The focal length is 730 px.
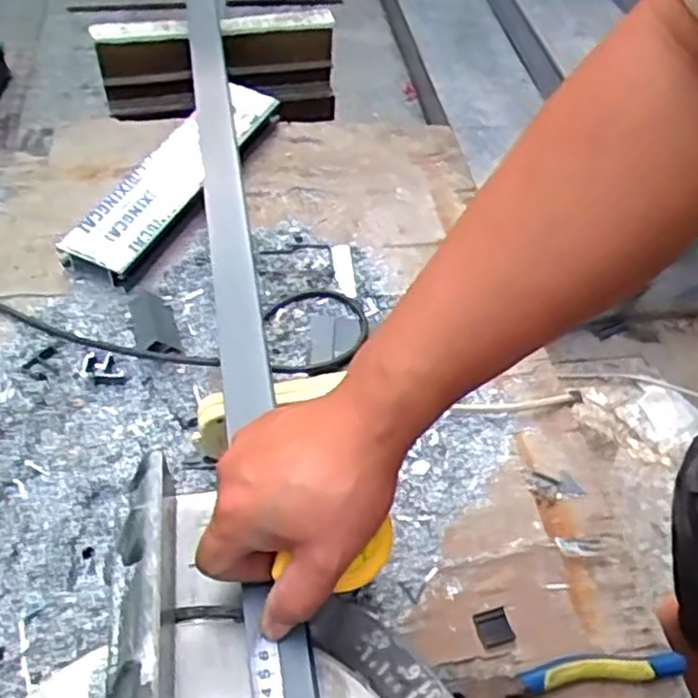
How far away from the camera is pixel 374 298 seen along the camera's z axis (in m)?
0.74

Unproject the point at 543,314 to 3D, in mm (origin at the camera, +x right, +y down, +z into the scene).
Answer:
(99, -18, 371)

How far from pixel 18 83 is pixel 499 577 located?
8.514 feet

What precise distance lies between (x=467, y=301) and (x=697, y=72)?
13.9 centimetres

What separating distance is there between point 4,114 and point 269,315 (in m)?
2.08

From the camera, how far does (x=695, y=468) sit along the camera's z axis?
0.67 meters

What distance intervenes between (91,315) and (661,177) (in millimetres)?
560

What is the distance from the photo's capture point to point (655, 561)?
135.4 cm

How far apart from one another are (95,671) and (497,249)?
343mm

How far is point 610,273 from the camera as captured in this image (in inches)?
14.07

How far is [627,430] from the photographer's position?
1535 millimetres

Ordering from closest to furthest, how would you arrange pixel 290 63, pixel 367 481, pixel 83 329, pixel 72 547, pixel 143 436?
pixel 367 481 < pixel 72 547 < pixel 143 436 < pixel 83 329 < pixel 290 63

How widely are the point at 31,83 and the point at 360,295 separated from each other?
2.21 m

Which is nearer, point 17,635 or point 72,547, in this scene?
point 17,635

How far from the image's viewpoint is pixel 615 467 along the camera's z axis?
1473 mm

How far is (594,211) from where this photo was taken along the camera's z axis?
0.34 meters

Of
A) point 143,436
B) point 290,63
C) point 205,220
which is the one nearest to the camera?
point 143,436

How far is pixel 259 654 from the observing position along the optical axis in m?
0.42

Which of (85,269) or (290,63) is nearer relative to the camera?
(85,269)

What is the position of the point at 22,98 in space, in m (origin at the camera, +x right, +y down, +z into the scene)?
(-1.084, -0.832, 2.416)

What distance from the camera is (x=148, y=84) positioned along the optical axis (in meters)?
0.99

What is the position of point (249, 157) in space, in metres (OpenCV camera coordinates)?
(-0.122, -0.234, 0.891)

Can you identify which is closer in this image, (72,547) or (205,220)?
(72,547)
